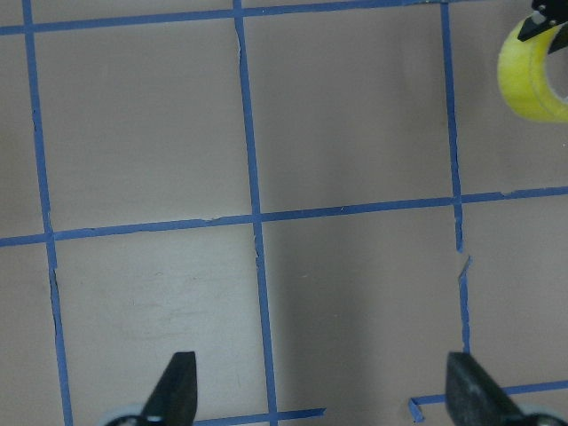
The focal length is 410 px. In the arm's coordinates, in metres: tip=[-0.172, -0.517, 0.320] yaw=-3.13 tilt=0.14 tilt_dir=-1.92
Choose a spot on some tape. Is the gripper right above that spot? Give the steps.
Tape: pixel (527, 92)
Going straight down, the gripper lands at: (286, 267)
Offset right in the picture ≈ 0.219 m
Offset up in the picture ≈ 0.168 m
Picture right, in the arm's axes = (cos(yaw), sin(yaw)) = (cos(-3.13), sin(-3.13)) = (-1.000, -0.012)
Picture up, in the arm's axes = (-sin(yaw), cos(yaw)) = (0.012, -1.000)
Move = offset right × picture right + offset up × picture up = 0.219 × (-1.000, -0.012) + 0.168 × (0.012, -1.000) = (-0.217, -0.171) m
Goal = tip + move = (-0.172, -0.517) + (-0.217, -0.171) = (-0.389, -0.688) m
Distance to move = √((-0.217)² + (-0.171)²) = 0.276 m
Lined up (within 0.02 m)? 0.276 ≥ 0.02, so no
